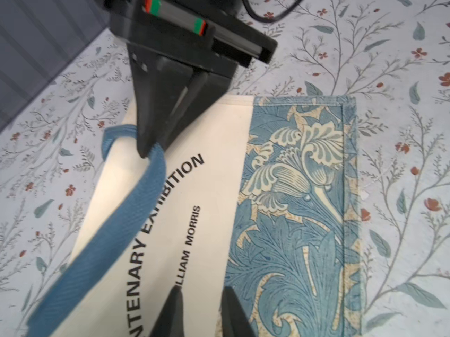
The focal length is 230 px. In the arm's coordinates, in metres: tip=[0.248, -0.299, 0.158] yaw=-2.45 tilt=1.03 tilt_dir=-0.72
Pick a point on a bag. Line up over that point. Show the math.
Bag: pixel (252, 222)
Spot straight below the gripper: (240, 308)
Gap right in the image ≈ 0.019 m
Gap up in the image ≈ 0.072 m
Image right, in the arm's axes = (cos(yaw), sin(yaw)) = (cos(-2.45), sin(-2.45)) = (-0.770, -0.638)
Image up, in the arm's axes = (-sin(yaw), cos(yaw)) = (0.638, -0.770)
Move = gap right × image right + gap up × image up = 0.019 × (-0.770, -0.638) + 0.072 × (0.638, -0.770) = (0.031, -0.068) m
Target = tip + move = (0.248, -0.299) + (0.031, -0.068) = (0.279, -0.367) m
Length of the move = √(0.031² + (-0.068)²) = 0.075 m
Lined up to begin with (within 0.02 m)? 0.075 ≥ 0.02, so no
